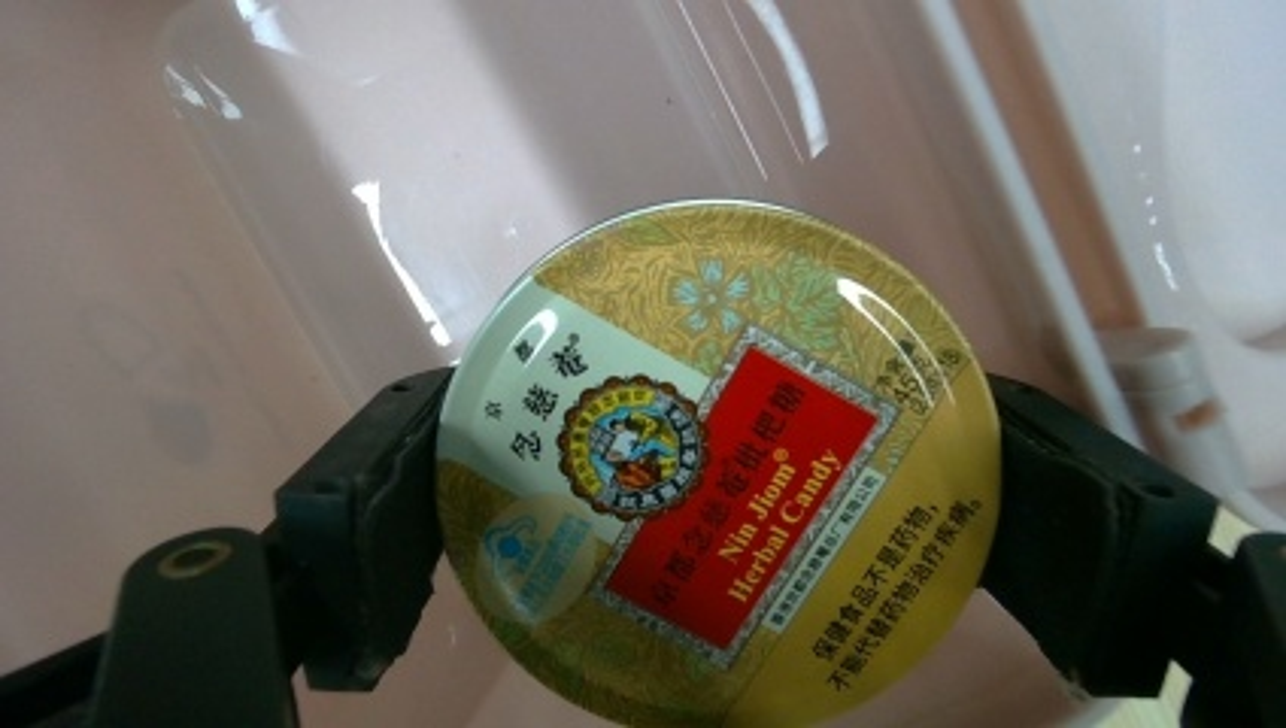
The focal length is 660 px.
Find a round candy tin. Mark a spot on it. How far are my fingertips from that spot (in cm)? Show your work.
Where the fingertips would meet: pixel (694, 401), depth: about 11.2 cm
Round candy tin: pixel (720, 441), depth: about 7.0 cm
Forward = object depth - fingertip depth = 7.0 - 11.2 = -4.2 cm
Right of the fingertips: about 0.0 cm
Down from the fingertips: about 0.2 cm
Straight-line distance = sqrt(forward^2 + right^2 + down^2) = sqrt((-4.2)^2 + 0.0^2 + 0.2^2) = 4.2 cm
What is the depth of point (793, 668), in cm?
7.5
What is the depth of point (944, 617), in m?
0.073
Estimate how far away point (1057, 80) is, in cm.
19.2
